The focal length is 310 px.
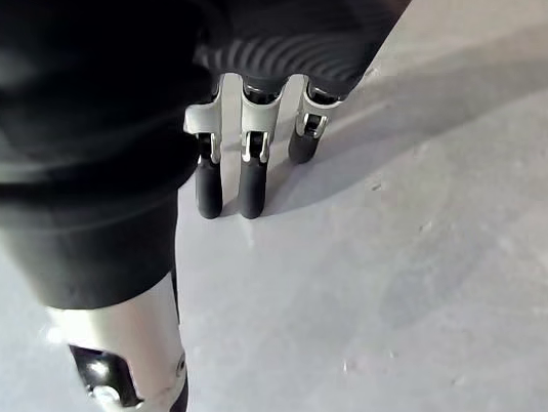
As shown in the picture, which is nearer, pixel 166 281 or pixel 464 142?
pixel 166 281

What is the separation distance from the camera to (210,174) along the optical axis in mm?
156

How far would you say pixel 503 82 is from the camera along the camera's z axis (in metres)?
0.156

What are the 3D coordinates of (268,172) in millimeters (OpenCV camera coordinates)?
(-3, -18, 171)

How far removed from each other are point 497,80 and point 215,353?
0.200 meters

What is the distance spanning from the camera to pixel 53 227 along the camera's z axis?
4.9cm

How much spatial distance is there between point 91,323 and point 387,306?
129mm

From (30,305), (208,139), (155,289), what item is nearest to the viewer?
(155,289)

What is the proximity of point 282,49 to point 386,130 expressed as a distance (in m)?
0.109

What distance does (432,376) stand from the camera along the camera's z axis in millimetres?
142

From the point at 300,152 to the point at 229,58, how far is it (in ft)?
0.313

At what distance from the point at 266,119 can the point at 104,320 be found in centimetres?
10.4

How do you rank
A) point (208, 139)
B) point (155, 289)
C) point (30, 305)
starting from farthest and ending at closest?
point (30, 305) → point (208, 139) → point (155, 289)

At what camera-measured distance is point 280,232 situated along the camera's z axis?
0.165 meters

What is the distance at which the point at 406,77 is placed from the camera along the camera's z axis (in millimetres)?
165

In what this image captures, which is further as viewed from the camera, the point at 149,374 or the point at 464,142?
the point at 464,142

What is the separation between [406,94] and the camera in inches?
6.46

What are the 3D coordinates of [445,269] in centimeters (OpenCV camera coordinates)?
(8.0, 3.0, 14.8)

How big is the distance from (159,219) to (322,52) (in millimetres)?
54

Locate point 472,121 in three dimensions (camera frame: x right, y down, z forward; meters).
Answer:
(0.098, -0.042, 0.156)

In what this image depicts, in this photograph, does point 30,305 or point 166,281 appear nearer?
point 166,281

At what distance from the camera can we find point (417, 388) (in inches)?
5.62

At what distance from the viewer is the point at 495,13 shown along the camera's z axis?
161mm
